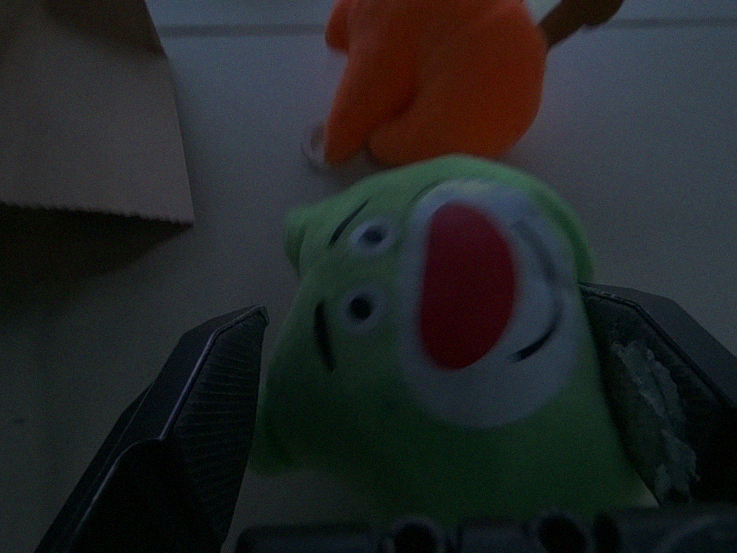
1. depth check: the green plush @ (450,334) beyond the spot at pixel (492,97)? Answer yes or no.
No
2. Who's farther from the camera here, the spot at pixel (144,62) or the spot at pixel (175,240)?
The spot at pixel (144,62)
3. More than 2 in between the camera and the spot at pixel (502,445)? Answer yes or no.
Yes
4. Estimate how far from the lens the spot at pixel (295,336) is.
3.8 in
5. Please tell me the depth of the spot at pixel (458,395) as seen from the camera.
3.2 in
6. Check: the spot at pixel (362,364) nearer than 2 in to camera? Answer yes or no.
No
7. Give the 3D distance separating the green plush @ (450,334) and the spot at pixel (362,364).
0.7 in
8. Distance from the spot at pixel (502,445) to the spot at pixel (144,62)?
8.3 in
